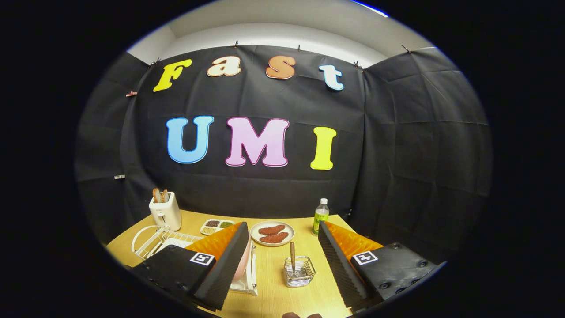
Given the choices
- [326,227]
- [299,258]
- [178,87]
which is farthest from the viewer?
[178,87]

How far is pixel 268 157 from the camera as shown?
0.777 metres

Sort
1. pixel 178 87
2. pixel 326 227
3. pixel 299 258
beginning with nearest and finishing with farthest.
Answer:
1. pixel 326 227
2. pixel 299 258
3. pixel 178 87

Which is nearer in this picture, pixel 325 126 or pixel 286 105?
pixel 286 105

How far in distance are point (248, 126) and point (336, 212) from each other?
0.856 m

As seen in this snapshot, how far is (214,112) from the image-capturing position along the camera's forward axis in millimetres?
689

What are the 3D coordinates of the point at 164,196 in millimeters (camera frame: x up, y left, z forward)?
(-170, 572, 488)

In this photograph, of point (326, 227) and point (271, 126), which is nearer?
point (326, 227)

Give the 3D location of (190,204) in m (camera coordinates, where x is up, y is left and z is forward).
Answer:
(-0.270, 0.566, 0.692)

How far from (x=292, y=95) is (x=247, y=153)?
0.483 meters

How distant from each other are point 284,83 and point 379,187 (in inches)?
38.51

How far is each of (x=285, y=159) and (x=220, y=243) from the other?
720 mm

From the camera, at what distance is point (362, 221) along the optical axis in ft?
2.825

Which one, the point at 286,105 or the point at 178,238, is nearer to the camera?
the point at 178,238

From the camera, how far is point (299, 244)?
1.618ft

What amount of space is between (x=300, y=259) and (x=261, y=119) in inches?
30.70

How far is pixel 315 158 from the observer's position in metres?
0.848

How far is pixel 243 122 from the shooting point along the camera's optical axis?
2.404 ft

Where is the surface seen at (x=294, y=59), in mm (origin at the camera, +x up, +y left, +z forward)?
(872, -63, 768)

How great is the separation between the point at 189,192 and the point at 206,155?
0.270m

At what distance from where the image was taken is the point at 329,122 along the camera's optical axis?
2.822 feet

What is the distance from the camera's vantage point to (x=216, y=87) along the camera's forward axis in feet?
2.203

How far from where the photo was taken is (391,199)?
0.697 metres
